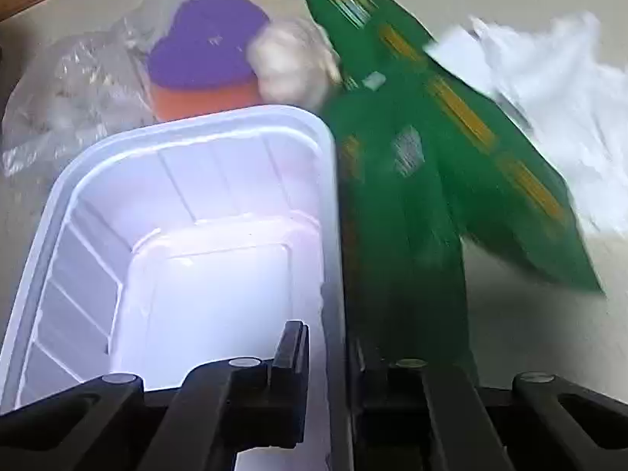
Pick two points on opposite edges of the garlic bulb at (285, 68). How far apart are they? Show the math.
Real size ~ 3.8 cm
Opposite edges: (258, 78), (333, 51)
Size in pixels = sqrt((333 - 258)**2 + (78 - 51)**2) = 80 px
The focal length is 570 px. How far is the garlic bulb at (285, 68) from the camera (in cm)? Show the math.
Depth = focal length * real size / size in pixels = 570 * 3.8 / 80 = 27.1 cm
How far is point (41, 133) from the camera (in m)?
0.297
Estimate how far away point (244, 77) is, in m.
0.275
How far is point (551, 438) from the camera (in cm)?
6.9
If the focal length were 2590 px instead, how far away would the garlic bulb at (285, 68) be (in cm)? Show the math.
Depth = focal length * real size / size in pixels = 2590 * 3.8 / 80 = 123.0 cm
